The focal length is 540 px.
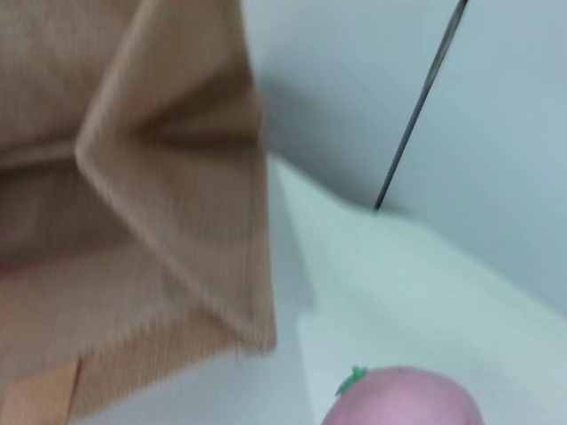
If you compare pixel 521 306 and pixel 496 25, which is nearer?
pixel 496 25

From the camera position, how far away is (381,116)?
348 mm

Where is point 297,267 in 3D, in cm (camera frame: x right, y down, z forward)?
(1.0, 3.8, 37.4)

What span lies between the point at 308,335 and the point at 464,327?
104 millimetres

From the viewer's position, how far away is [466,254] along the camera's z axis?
39.2cm

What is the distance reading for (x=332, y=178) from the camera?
1.379 ft

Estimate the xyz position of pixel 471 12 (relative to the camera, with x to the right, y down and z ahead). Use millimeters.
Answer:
(92, -98, 266)

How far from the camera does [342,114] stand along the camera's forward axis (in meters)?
0.369

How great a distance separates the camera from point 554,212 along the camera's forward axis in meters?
0.313

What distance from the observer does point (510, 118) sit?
0.949 ft

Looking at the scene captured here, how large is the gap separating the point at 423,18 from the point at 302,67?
0.099 m

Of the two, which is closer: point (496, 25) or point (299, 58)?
point (496, 25)

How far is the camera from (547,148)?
0.941ft

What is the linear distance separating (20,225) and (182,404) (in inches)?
6.49

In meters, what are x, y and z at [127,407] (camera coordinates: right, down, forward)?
(-0.090, 0.113, 0.316)

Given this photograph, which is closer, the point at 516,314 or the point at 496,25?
the point at 496,25

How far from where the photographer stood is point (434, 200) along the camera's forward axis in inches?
14.66

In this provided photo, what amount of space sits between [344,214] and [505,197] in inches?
4.58

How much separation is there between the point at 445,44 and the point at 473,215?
0.399 feet

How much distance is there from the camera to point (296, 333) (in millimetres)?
348

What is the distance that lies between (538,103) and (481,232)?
111 mm
